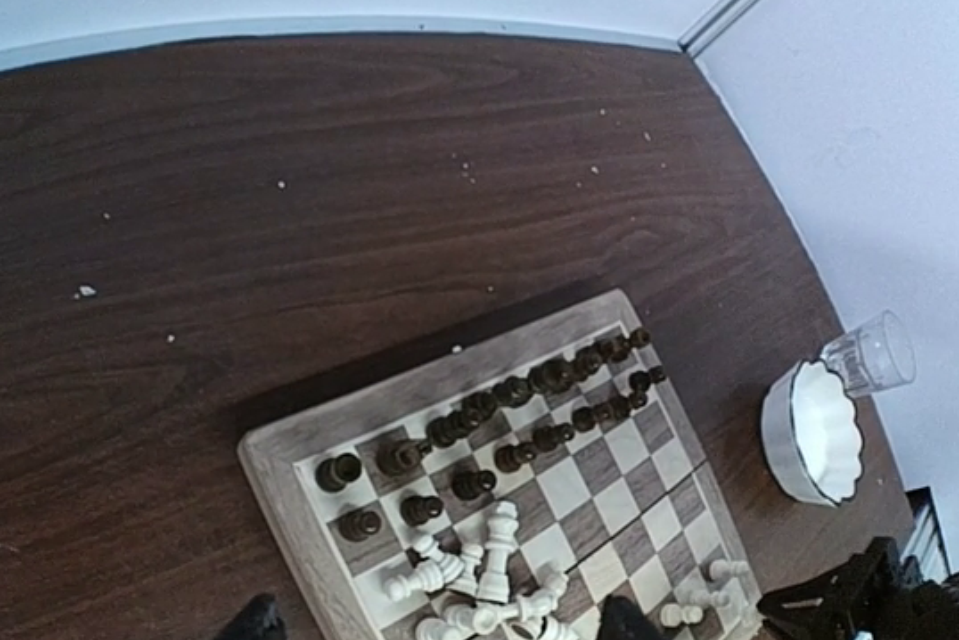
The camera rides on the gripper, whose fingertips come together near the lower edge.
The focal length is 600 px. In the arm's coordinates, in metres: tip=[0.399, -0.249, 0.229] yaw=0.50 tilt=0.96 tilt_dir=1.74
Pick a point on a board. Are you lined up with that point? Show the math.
Board: at (286, 487)
Spot straight below the gripper: (261, 599)
Gap right in the image ~ 0.005 m
Gap up in the image ~ 0.055 m
Image right, in the arm's axes = (cos(yaw), sin(yaw)) = (cos(0.50), sin(0.50)) = (0.878, 0.479)
Image up, in the arm's axes = (-sin(yaw), cos(yaw)) = (-0.479, 0.878)
Move = gap right * image right + gap up * image up = 0.005 * (0.878, 0.479) + 0.055 * (-0.479, 0.878) = (-0.022, 0.051) m
Goal = tip + move = (0.399, -0.249) + (-0.022, 0.051) = (0.377, -0.198) m
Length of the move = sqrt((-0.022)**2 + 0.051**2) = 0.056 m
Lined up (within 0.02 m)? 0.056 >= 0.02, so no
